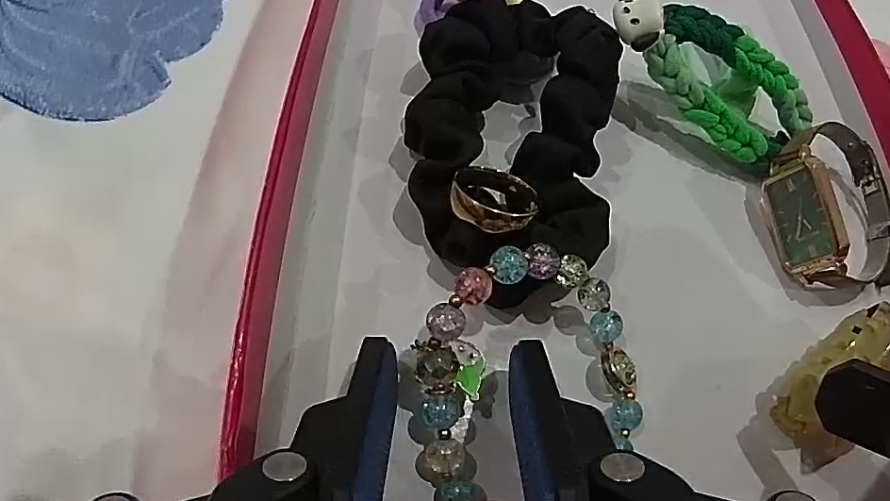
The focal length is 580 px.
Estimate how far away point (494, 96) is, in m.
0.155
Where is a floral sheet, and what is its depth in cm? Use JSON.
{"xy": [14, 22], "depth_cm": 14.6}
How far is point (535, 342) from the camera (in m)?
0.114
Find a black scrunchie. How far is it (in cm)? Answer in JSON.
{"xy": [486, 47], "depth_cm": 15.4}
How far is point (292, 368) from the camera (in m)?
0.120
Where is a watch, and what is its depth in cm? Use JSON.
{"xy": [805, 217], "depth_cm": 15.1}
